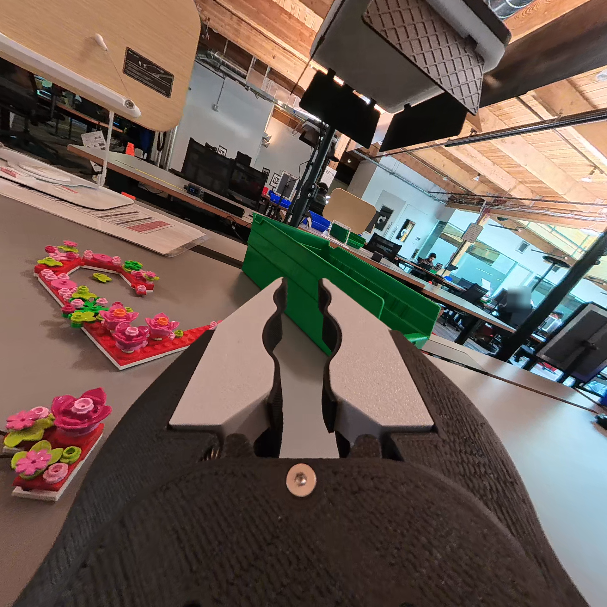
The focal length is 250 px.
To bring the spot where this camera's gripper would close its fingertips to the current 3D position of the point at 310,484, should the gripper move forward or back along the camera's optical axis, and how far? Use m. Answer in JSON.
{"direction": "back", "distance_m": 0.102}

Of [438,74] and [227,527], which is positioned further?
[438,74]

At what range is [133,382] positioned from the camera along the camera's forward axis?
17.5 cm

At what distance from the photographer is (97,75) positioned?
15.63 inches

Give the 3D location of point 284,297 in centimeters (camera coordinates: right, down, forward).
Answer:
(-1.0, -0.3, 13.5)

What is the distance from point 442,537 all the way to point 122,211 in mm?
588

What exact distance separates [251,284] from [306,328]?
0.137m

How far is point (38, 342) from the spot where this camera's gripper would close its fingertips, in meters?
0.183

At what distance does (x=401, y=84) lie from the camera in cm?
44.7

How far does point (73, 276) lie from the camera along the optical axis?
24.6 centimetres

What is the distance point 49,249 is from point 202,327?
157 millimetres

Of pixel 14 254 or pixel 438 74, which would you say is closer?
pixel 14 254

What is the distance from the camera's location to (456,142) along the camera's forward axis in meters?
4.552

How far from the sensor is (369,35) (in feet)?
1.200

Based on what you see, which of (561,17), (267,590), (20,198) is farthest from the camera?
(561,17)

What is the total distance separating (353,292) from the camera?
0.950 feet

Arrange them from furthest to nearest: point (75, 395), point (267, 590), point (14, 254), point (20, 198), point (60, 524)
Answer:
point (20, 198) → point (14, 254) → point (75, 395) → point (60, 524) → point (267, 590)

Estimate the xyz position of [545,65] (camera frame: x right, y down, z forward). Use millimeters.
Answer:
(1771, -1745, 1866)

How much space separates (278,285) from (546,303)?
1.329 metres

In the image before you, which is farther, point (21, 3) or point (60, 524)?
point (21, 3)

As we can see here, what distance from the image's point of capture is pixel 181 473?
2.02 inches

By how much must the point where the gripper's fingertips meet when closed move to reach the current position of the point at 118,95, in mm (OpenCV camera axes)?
(-291, -313, 248)

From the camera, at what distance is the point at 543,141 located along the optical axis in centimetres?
418.0

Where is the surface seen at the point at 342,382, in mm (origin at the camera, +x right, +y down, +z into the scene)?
(11, 23, 75)

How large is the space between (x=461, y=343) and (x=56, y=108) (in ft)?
18.198

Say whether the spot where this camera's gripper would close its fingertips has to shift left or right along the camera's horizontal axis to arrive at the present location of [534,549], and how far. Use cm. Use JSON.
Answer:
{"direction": "right", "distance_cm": 4.1}

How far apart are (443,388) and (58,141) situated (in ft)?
18.928
